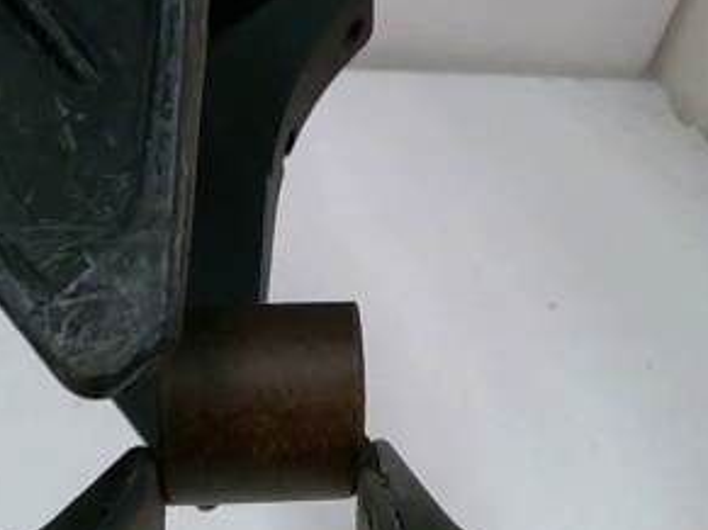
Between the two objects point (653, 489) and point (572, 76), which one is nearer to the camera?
point (653, 489)

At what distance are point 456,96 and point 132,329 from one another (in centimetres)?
76.5

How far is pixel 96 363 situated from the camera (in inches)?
4.05

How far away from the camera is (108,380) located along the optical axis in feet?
0.339

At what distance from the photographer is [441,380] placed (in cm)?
60.2

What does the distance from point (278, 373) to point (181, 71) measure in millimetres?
44

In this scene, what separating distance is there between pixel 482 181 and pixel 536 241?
72 millimetres

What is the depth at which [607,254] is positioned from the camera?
2.409 ft

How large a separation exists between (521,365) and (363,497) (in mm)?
515

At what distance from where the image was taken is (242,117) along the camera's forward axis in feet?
0.639

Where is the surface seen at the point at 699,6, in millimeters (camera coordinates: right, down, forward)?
(308, -231, 896)

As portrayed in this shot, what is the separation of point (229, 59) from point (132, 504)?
4.42 inches

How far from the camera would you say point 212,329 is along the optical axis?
138mm

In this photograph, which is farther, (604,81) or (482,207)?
(604,81)

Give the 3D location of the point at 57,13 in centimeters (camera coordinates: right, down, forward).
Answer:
(-3.6, -3.0, 11.6)

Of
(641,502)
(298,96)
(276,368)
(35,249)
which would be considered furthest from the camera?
(641,502)

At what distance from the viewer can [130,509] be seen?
0.368 ft

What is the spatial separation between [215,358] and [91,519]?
0.115ft

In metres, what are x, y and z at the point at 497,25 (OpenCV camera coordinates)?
(0.126, -0.211, 0.877)

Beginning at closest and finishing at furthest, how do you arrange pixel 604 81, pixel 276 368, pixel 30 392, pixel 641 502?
1. pixel 276 368
2. pixel 30 392
3. pixel 641 502
4. pixel 604 81

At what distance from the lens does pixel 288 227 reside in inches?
26.43

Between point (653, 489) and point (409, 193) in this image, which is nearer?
point (653, 489)

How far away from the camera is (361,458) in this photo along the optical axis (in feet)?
0.446
